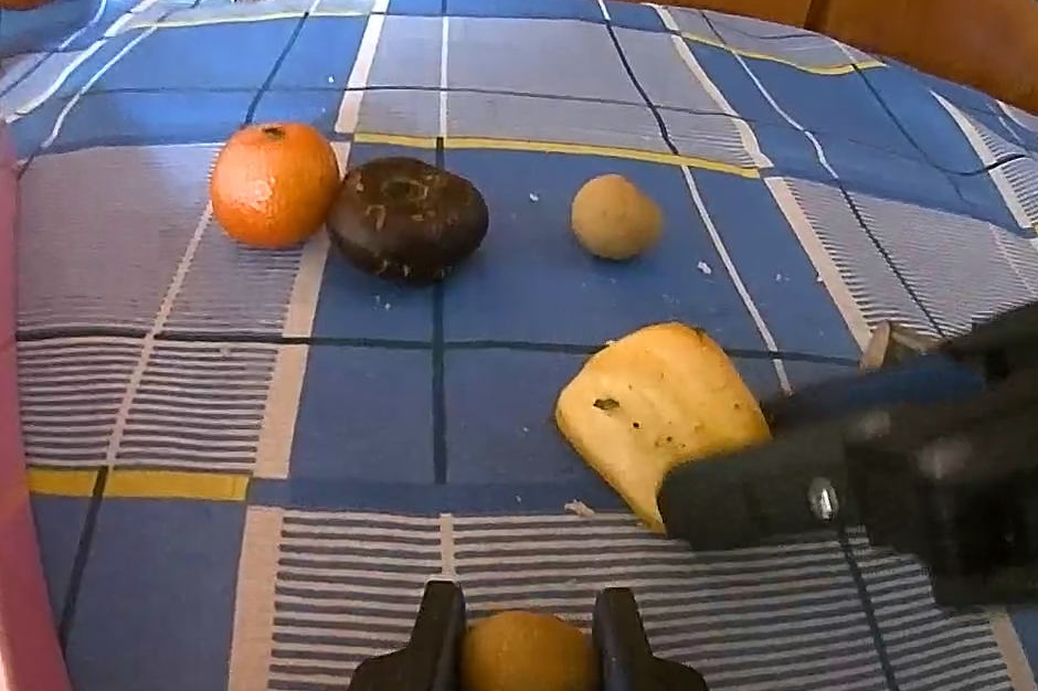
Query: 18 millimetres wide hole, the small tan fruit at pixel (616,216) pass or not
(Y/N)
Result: N
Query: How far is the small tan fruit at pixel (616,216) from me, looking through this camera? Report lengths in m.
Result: It's roughly 0.196 metres from the lens.
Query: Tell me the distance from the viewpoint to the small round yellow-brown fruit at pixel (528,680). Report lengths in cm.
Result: Depth: 10.1 centimetres.
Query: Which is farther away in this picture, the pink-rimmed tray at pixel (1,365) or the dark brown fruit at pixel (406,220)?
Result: The dark brown fruit is the farther one.
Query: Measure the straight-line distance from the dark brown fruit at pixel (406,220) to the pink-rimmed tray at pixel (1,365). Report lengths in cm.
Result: 11.3 centimetres
